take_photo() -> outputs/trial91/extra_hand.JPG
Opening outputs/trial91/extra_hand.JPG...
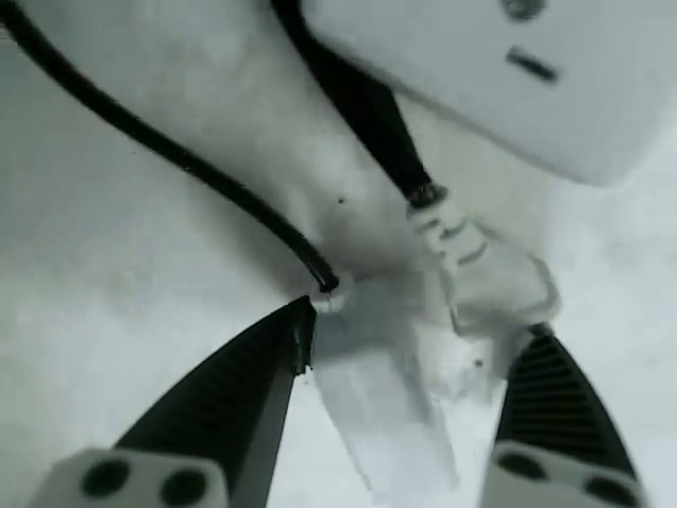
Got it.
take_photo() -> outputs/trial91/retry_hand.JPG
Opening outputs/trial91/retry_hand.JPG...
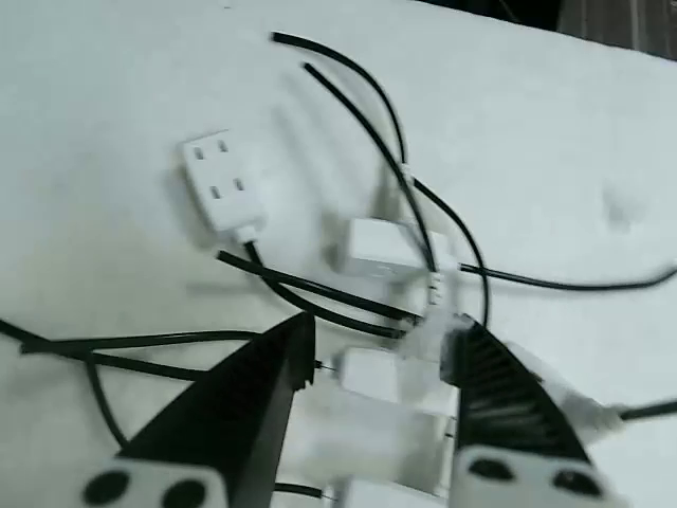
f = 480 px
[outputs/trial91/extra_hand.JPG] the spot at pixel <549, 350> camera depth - 4.1 inches
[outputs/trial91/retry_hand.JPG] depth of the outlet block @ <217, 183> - 8.7 inches
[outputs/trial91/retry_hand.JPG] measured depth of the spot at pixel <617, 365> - 9.2 inches
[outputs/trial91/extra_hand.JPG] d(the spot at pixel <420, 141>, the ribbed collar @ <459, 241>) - 0.8 inches
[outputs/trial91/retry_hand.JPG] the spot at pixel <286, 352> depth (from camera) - 4.5 inches
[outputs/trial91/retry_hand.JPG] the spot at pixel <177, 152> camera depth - 9.6 inches
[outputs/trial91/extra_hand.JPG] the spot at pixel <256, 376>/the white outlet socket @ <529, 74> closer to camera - the white outlet socket @ <529, 74>
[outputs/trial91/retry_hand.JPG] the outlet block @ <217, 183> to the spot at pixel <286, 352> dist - 5.0 inches
